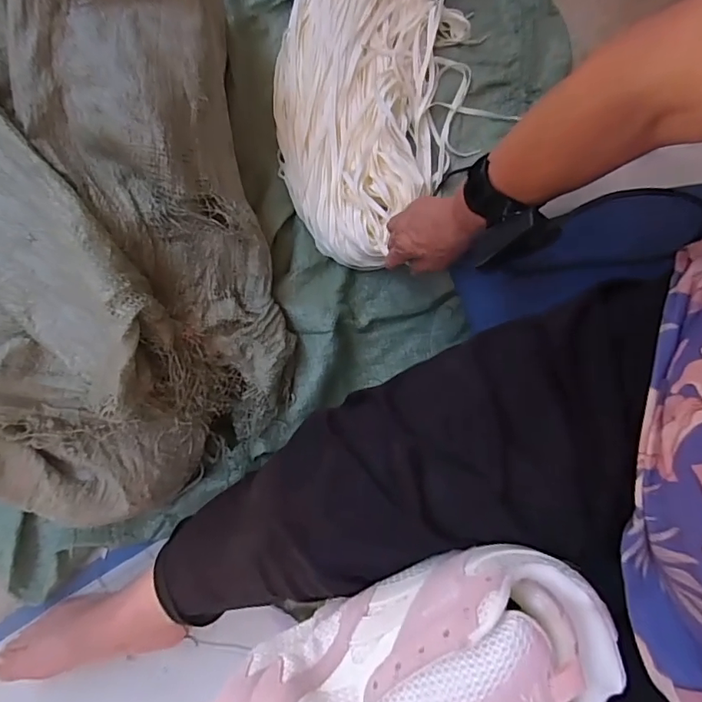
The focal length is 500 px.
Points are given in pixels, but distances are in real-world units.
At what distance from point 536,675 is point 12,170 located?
548 millimetres

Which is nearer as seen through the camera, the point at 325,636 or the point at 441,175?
the point at 325,636

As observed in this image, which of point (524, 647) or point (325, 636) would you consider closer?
point (524, 647)

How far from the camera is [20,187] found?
1.438 feet

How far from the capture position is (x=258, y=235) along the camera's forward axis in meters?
0.566

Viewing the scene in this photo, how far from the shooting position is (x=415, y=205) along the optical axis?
50.9 cm

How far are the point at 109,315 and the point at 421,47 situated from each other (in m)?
0.581

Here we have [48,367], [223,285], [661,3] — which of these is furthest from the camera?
[661,3]

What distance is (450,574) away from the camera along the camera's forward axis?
0.329 m

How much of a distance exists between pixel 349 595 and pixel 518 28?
794mm

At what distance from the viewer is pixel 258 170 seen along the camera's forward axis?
634mm

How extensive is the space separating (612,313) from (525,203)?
121 mm

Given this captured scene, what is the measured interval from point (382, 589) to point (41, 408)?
0.356 meters

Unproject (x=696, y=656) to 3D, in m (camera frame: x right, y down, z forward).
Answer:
(0.193, 0.168, 0.311)

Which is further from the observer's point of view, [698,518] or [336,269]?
[336,269]

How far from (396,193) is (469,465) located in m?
0.398

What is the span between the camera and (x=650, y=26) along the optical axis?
0.265m

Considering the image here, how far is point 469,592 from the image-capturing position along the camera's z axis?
310 mm

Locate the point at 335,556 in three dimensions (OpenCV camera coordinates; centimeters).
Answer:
(-1.1, 13.4, 35.6)

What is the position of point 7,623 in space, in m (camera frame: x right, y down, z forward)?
(-0.407, 0.314, 0.629)

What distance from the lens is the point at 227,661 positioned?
0.636 metres

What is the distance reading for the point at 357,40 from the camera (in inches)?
25.81

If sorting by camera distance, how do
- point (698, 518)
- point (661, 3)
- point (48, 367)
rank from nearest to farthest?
point (698, 518), point (48, 367), point (661, 3)
